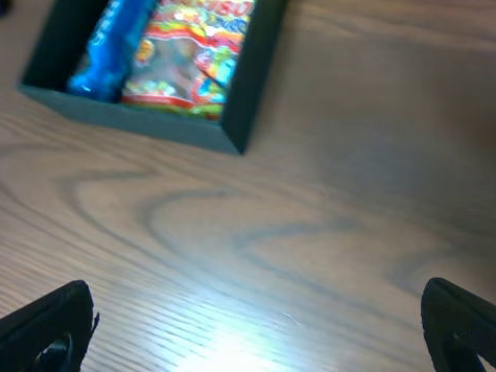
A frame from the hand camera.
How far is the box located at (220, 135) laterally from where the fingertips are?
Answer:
It's 2.6 cm to the left.
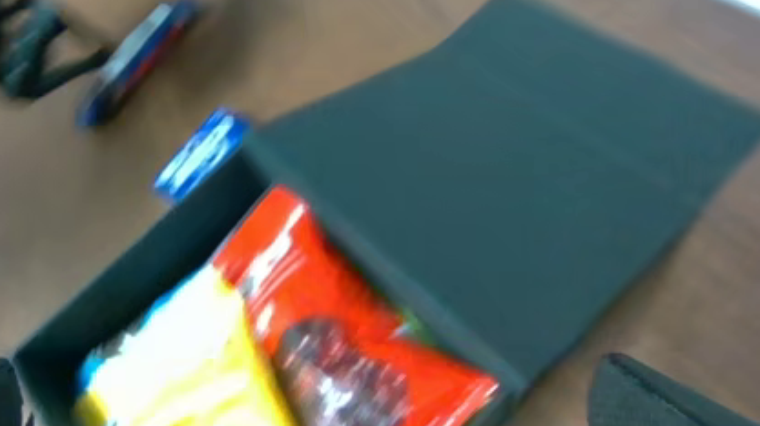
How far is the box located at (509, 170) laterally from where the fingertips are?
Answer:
It's 12.6 cm to the right.
